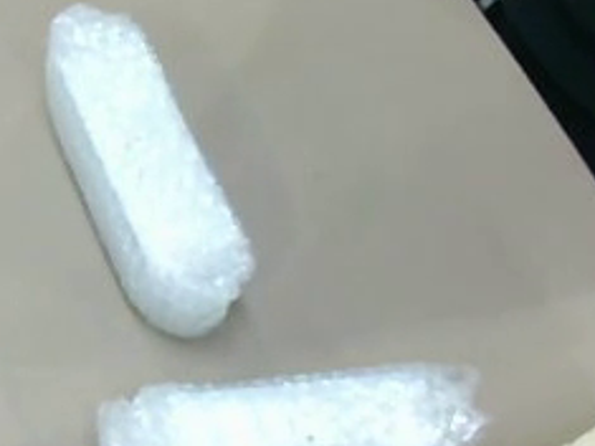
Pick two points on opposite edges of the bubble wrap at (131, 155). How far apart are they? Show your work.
Physical size: about 18.0 cm
Endpoints: (61, 15), (216, 326)
Size in the image = sqrt((216 - 61)^2 + (326 - 15)^2) = 347 px
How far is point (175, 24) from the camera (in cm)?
57.0
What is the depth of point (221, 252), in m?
0.43
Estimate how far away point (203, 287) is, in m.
0.43
